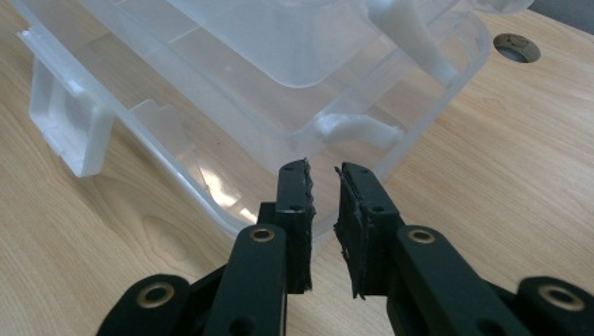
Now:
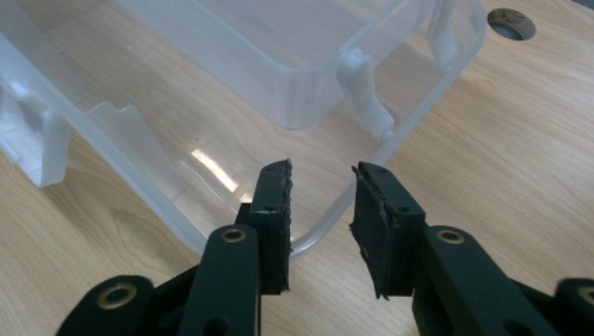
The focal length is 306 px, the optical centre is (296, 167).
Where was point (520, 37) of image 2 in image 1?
[525, 59]
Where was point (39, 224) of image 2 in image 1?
[73, 226]
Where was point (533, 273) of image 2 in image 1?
hidden
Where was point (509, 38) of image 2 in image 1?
[514, 60]
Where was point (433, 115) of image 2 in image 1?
[445, 131]
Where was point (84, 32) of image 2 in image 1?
[118, 51]
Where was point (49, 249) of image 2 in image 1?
[82, 250]
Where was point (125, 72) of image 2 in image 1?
[154, 87]
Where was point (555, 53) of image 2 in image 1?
[560, 75]
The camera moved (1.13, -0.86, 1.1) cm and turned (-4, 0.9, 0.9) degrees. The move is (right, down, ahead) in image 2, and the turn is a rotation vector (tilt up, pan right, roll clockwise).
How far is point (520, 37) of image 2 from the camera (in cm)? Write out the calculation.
In image 1: (525, 59)
Lens distortion: small
Without the rotation = (525, 59) rotated by (4, -0.9, -0.9) degrees = (522, 32)
Disparity in y = 32 − 37 = -5 px, too small to triangulate
Depth ≈ 31.0 cm
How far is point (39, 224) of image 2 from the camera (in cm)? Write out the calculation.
In image 1: (73, 226)
Lens distortion: small
Without the rotation = (73, 226) rotated by (4, -0.9, -0.9) degrees = (69, 208)
Disparity in x = 69 − 39 = 30 px
Pixels from centre = 69 − 296 = -227 px
Depth = (focal length × move right − pixels from centre × move ahead) / disparity = (306 × 1.13 − (-227) × 1.1) / 30 = (345.78 − (-249.7)) / 30 = 595.48 / 30 = 19.8 cm
